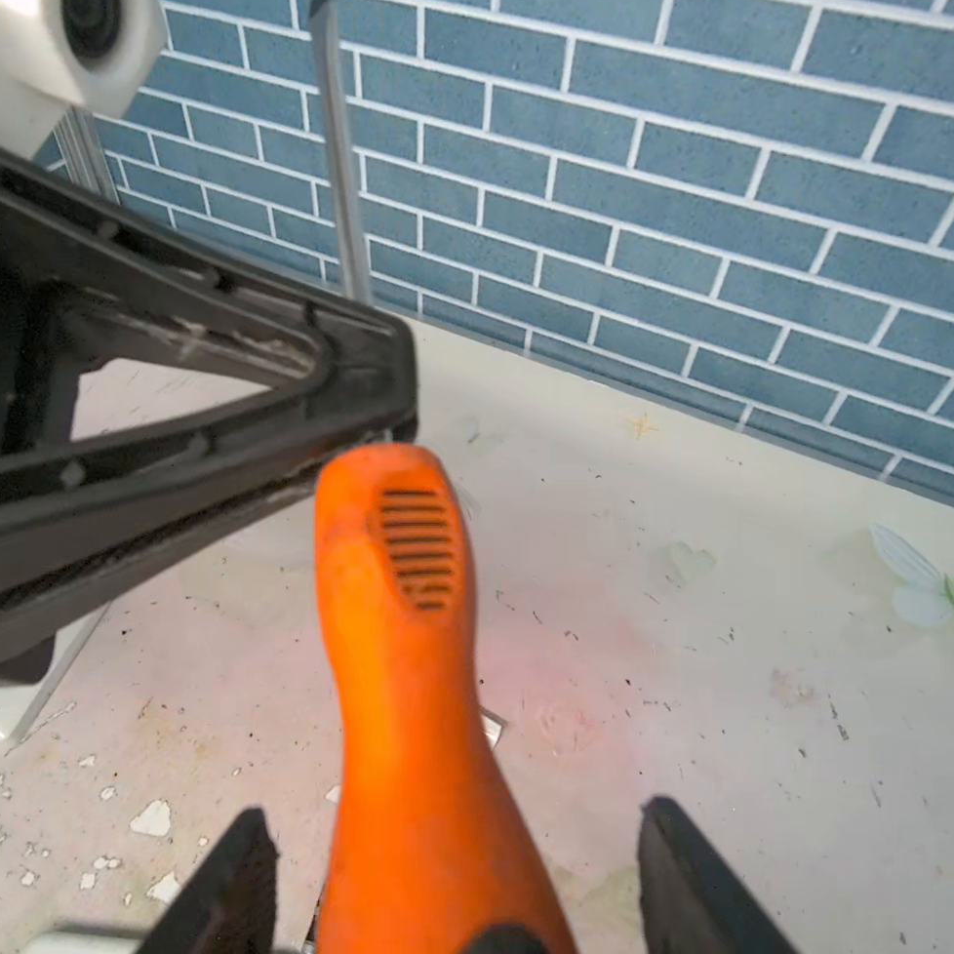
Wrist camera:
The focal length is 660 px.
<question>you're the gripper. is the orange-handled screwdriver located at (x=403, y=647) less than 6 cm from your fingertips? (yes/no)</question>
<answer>Yes.</answer>
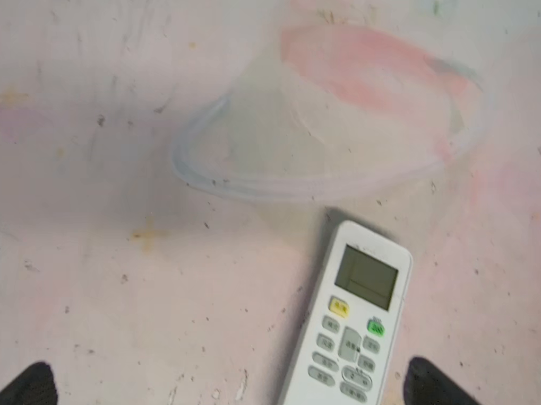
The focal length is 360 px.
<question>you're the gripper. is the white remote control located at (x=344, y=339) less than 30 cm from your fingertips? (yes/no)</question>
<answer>Yes.</answer>
